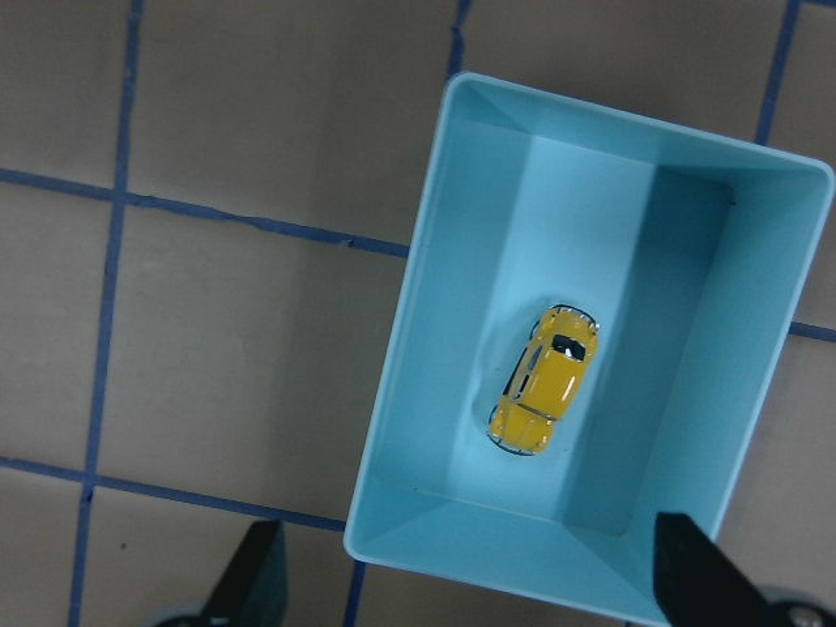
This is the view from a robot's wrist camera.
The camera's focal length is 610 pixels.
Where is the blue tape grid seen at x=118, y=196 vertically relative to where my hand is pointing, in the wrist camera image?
0.113 meters up
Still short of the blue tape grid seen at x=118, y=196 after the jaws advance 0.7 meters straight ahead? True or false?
false
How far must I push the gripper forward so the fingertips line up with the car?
0.286 meters
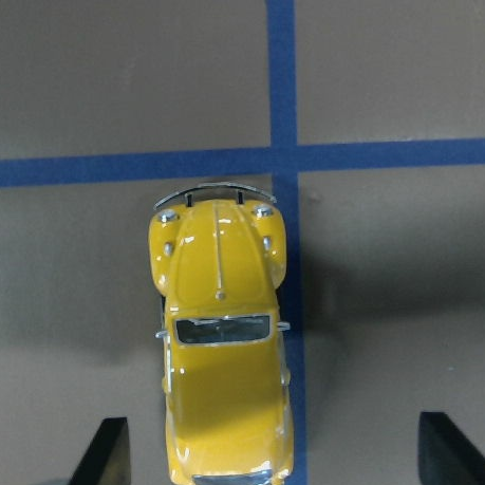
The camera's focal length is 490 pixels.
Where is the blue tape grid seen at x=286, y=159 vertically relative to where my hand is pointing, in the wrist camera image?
0.091 meters up
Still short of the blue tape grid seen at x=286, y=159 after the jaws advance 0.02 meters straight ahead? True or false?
true
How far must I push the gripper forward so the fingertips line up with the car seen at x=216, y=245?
0.011 meters
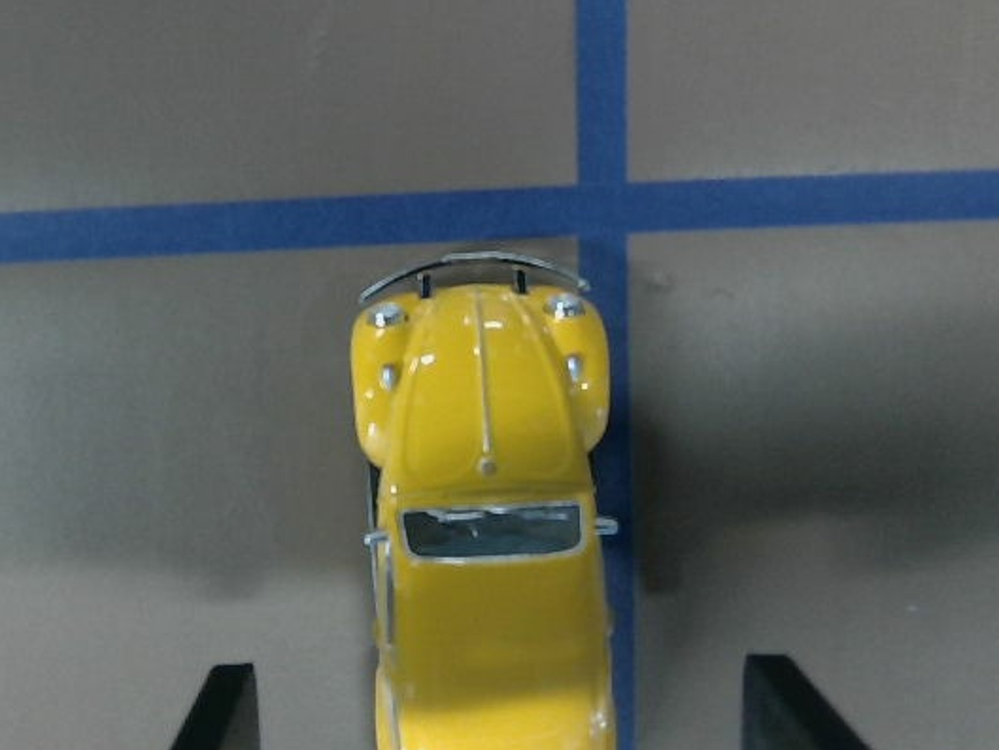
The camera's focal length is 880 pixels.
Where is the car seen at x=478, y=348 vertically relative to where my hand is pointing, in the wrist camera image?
0.063 meters up
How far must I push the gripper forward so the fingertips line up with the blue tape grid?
0.030 meters
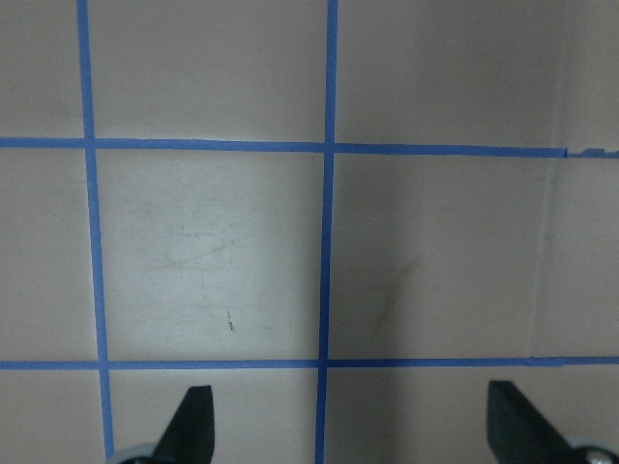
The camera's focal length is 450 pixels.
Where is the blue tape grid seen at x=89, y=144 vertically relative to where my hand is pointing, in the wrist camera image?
0.114 meters up
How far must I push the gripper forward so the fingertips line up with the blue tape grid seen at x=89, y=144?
0.305 meters
